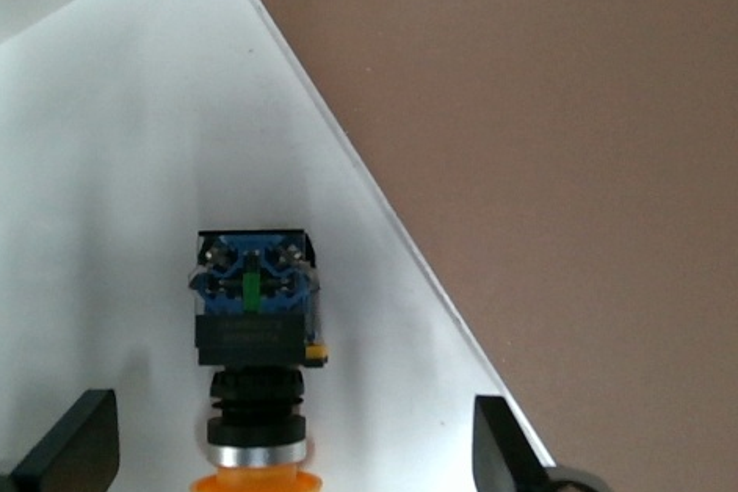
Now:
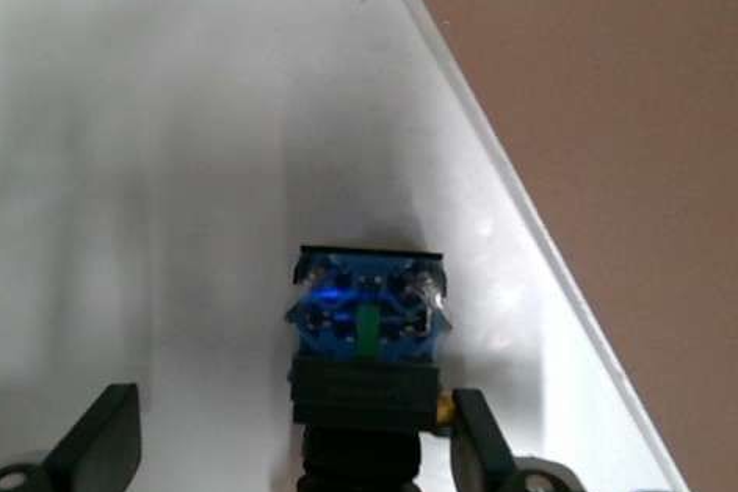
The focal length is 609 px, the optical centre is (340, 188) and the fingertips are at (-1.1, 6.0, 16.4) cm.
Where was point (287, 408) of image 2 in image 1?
[195, 353]
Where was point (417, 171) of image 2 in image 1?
[296, 175]
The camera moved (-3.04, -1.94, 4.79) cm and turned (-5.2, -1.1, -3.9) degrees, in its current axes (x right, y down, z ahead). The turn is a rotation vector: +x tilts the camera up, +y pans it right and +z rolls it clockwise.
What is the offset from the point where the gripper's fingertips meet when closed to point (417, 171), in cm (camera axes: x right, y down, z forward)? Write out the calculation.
Match in image 1: (296, 175)
Lens distortion: small
With the camera's turn undone = (296, 175) rotated by (5.2, 1.1, 3.9) degrees = (310, 117)
Disparity in x = 310 - 417 = -107 px
Pixels from centre = 310 - 340 = -30 px
Depth = (focal length * move right - pixels from centre * move ahead) / disparity = (609 * (-3.04) - (-30) * 4.79) / (-107) = (-1851.36 - (-143.7)) / (-107) = -1707.66 / (-107) = 16.0 cm
Right of the camera = (x - centre x) * depth / focal length = (417 - 340) * 16.0 / 609 = 2.0 cm
Down from the camera = (y - centre y) * depth / focal length = (171 - 188) * 16.0 / 609 = -0.4 cm
Offset = (right, down, depth) - fingertips = (2.0, -0.4, 16.0) - (-1.1, 6.0, 16.4) = (3.1, -6.4, -0.4) cm
Between the fingers? no
